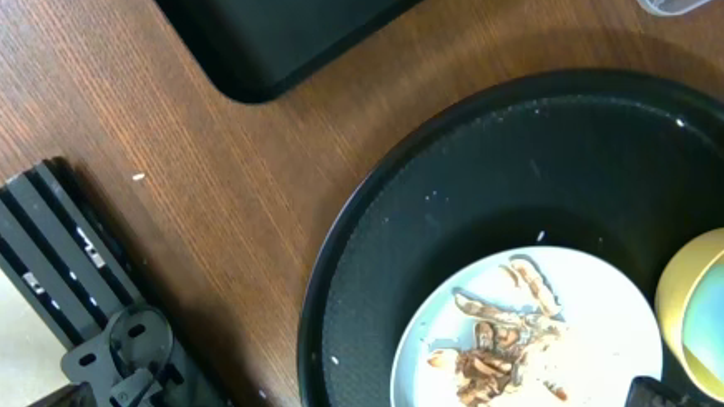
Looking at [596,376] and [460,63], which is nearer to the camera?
[460,63]

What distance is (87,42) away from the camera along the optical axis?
1.037ft

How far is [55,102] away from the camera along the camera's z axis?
0.320m

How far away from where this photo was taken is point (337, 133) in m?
0.337

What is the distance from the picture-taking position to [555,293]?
36.3 centimetres

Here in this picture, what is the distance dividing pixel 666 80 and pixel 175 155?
1.012 ft

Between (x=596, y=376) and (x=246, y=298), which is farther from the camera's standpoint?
(x=596, y=376)

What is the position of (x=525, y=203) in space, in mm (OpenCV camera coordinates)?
(107, 0, 352)

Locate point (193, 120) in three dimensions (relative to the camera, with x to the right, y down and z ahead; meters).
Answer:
(-0.102, -0.050, 0.329)

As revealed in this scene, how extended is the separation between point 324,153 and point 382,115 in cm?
4.3

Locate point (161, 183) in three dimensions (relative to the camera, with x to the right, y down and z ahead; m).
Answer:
(-0.123, -0.012, 0.334)

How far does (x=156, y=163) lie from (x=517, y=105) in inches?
8.89

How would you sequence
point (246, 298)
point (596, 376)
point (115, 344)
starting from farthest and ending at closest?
point (596, 376)
point (246, 298)
point (115, 344)

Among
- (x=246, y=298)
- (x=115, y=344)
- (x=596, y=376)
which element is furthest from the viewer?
(x=596, y=376)

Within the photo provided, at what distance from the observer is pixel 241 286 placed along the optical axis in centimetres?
34.9

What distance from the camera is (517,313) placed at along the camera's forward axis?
362mm

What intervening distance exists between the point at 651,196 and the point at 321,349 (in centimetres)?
24.4

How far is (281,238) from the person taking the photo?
1.135ft

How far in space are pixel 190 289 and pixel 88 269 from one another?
0.199 ft

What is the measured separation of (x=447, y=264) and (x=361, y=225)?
0.209 feet

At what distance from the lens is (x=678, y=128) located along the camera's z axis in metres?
0.351

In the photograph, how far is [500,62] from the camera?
1.109 ft
